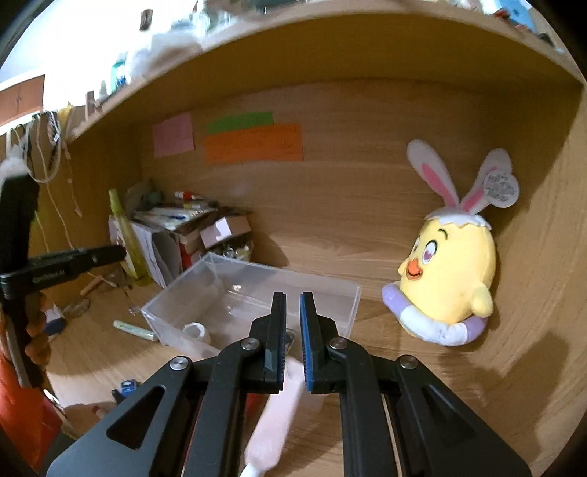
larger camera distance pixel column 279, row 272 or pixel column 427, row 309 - pixel column 279, row 272
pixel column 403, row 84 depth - 237 millimeters
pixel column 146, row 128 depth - 445 millimeters
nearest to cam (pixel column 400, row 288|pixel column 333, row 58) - pixel column 333, row 58
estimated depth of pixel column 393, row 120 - 272 millimeters
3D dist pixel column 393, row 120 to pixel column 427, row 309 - 262 millimeters
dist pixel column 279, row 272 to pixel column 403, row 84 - 338 millimeters
